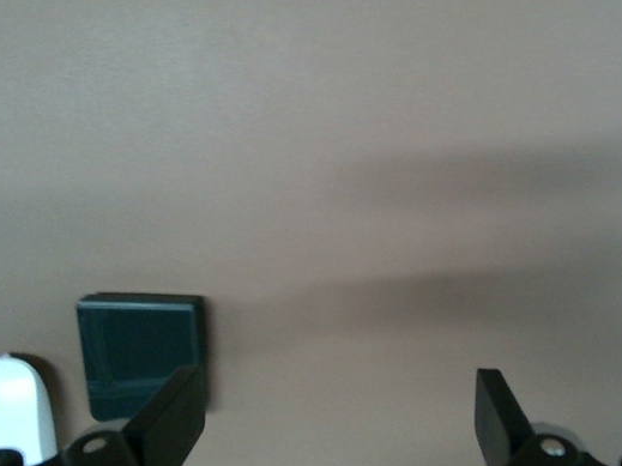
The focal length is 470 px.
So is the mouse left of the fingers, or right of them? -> From what I can see, left.
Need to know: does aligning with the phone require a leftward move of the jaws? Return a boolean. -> True
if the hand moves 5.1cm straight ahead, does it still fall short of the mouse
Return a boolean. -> True
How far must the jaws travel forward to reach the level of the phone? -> About 11.8cm, forward only.
